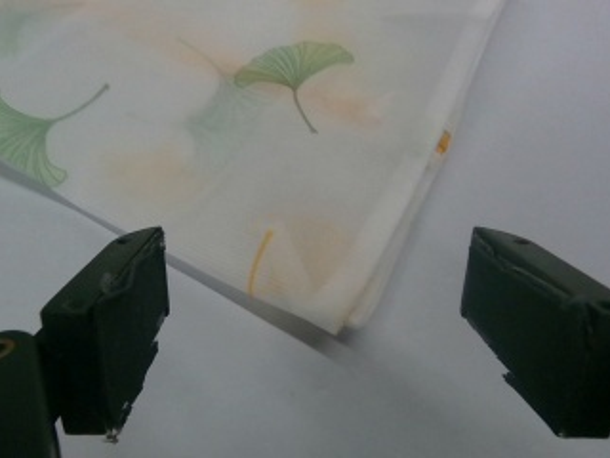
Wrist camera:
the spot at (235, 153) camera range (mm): 177
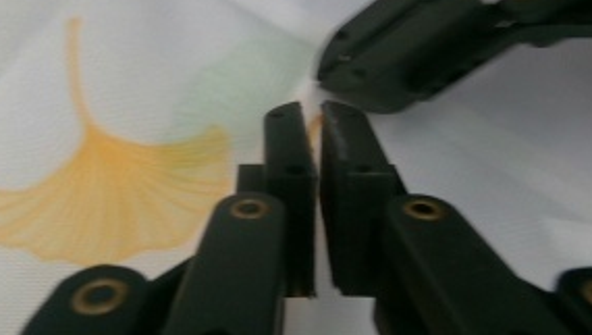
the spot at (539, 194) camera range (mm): 137
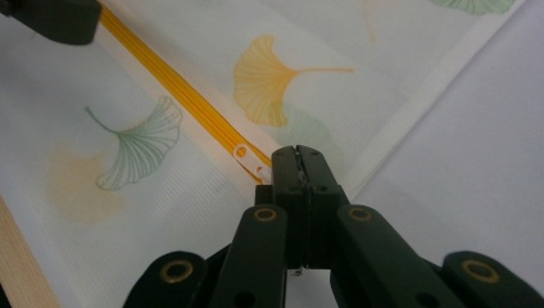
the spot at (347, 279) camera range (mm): 62
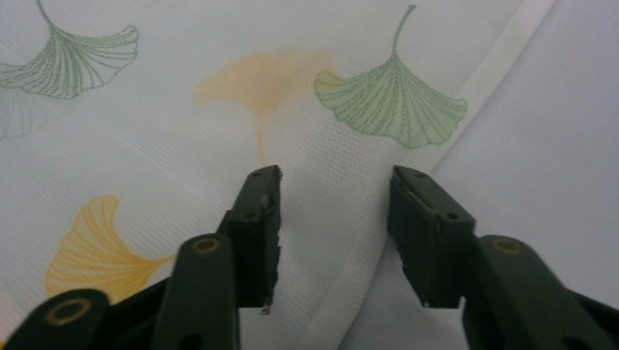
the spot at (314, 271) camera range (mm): 95
